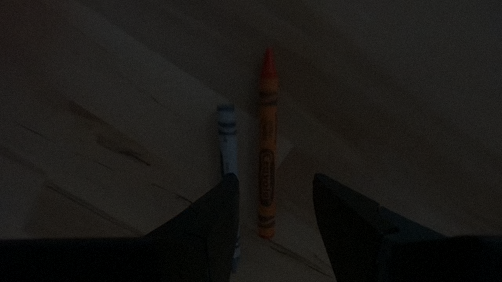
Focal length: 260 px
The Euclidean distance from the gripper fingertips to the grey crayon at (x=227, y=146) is 0.031 meters.
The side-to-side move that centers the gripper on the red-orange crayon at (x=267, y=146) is 0.005 meters to the left.
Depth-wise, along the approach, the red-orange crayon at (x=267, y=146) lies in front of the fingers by 0.016 meters.
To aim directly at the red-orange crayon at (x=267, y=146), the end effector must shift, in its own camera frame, up.
